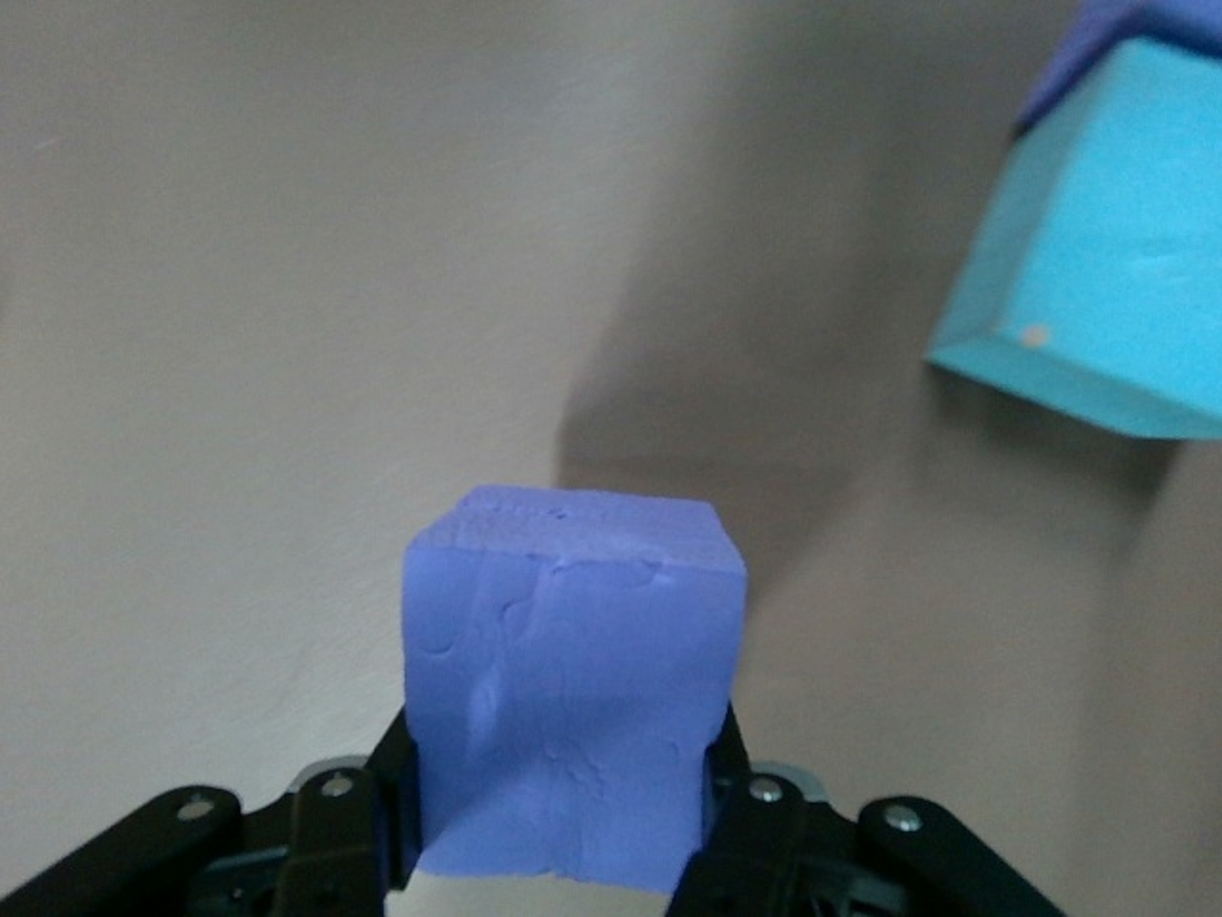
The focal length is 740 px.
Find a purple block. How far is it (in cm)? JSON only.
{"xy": [575, 616], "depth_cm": 12.2}
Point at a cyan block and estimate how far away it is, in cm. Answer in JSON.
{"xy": [1083, 310], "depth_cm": 14.5}
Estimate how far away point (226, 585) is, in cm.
22.5
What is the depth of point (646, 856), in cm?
12.8
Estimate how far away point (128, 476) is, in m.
0.223
